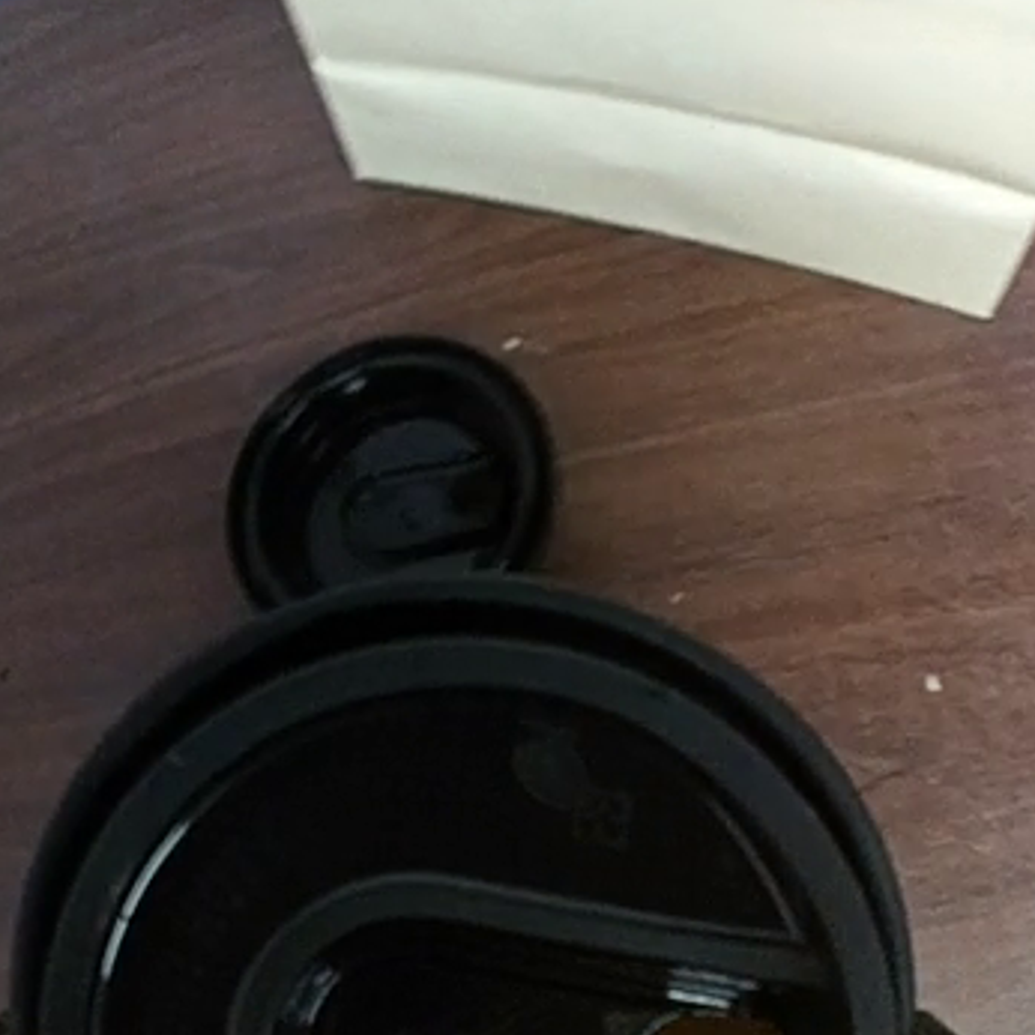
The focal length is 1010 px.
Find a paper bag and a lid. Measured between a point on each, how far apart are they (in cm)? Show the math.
Paper bag: pixel (824, 40), depth ~ 20.1 cm
Lid: pixel (405, 459), depth ~ 27.9 cm
Gap across the image ~ 13.5 cm
Depth gap = 27.9 - 20.1 = 7.8 cm
Distance = sqrt(gap across the image**2 + depth gap**2) = sqrt(13.5**2 + 7.8**2) = 15.6 cm
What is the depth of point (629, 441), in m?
0.276
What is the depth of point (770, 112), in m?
0.230
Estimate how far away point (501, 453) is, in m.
0.264
